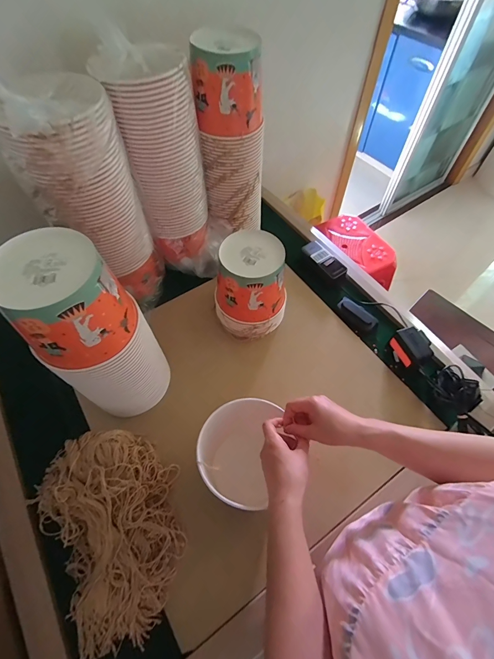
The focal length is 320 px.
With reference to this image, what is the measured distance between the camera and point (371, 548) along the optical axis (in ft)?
1.156

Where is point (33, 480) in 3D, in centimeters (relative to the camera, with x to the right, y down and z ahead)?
(-40.6, 28.7, 60.2)

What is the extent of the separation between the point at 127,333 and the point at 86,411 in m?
0.284

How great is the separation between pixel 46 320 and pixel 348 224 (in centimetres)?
111.2

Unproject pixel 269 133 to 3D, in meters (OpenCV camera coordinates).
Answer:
(0.091, -0.793, 1.280)

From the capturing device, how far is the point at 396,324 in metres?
0.770

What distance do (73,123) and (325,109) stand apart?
3.437 ft

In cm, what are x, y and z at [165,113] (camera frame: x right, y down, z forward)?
(-13.8, -36.6, 53.7)

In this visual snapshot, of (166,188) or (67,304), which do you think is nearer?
(67,304)

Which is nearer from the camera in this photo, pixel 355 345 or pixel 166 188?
pixel 166 188

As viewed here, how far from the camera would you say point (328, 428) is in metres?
0.454

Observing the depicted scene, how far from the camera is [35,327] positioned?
0.374 m

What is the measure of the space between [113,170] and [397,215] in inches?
83.58

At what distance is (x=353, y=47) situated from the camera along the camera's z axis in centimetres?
100.0

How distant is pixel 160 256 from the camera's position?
734 mm

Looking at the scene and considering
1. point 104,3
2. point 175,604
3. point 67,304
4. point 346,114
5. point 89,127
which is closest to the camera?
point 67,304

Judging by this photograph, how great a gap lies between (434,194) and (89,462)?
2503mm

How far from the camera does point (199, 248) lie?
806mm

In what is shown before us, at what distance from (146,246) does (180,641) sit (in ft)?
2.256

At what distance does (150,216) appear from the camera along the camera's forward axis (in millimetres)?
681

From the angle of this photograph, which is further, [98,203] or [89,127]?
[98,203]

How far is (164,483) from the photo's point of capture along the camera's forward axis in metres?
0.574

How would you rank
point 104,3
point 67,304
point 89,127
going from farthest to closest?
point 104,3, point 89,127, point 67,304
